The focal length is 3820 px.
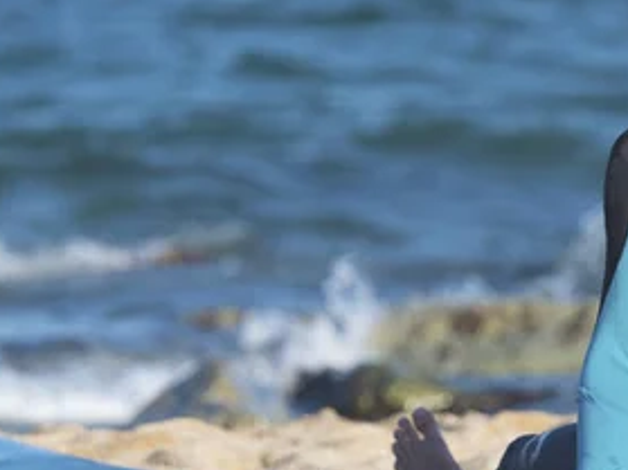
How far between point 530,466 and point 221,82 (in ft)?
66.6

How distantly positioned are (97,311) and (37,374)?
6.98 ft

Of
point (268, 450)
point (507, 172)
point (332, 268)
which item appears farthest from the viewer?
point (507, 172)

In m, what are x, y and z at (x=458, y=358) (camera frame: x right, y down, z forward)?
(0.62, 0.54, 16.58)

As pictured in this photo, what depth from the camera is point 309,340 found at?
55.7ft

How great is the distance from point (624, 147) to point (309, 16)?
25.2 metres

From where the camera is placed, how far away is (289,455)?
1108 cm

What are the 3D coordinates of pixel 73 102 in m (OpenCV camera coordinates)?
(-1.70, -0.94, 27.14)

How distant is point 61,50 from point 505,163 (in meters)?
7.04

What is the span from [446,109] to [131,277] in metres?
6.23

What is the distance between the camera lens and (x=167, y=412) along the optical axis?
14.6 m

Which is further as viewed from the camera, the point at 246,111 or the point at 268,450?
the point at 246,111

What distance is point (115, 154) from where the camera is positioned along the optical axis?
24.7 m

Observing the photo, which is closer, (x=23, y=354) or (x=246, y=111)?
(x=23, y=354)

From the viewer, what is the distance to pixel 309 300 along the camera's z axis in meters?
18.7

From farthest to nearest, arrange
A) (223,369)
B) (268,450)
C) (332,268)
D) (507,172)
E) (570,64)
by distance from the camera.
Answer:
1. (570,64)
2. (507,172)
3. (332,268)
4. (223,369)
5. (268,450)

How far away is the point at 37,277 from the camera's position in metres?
20.4

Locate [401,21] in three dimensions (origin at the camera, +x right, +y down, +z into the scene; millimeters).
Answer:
(724, -1763, 31563)

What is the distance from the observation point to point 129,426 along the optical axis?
1446cm

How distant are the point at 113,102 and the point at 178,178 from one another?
3368 mm

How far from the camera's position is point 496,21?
31.6 meters

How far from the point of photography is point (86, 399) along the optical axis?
1608 cm

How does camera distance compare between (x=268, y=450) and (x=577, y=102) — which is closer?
(x=268, y=450)
